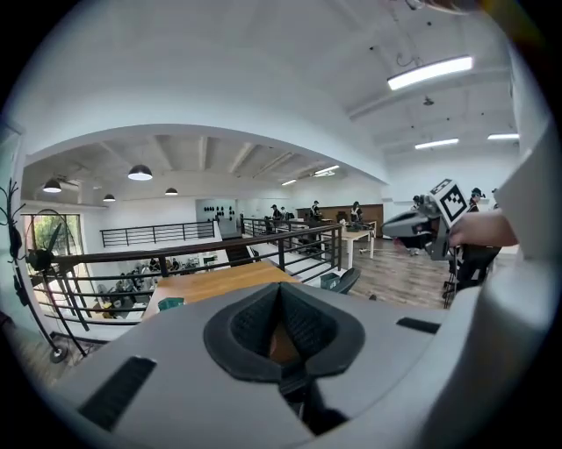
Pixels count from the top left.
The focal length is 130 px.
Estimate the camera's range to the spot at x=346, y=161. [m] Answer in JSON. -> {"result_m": 2.354}
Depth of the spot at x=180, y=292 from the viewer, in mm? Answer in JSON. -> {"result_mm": 735}
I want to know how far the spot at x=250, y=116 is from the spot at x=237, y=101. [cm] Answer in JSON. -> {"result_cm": 25.3}
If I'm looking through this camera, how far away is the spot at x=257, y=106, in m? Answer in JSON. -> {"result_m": 1.342}
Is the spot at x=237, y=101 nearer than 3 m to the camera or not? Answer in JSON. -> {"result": true}
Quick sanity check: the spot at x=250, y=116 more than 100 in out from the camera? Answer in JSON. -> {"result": false}
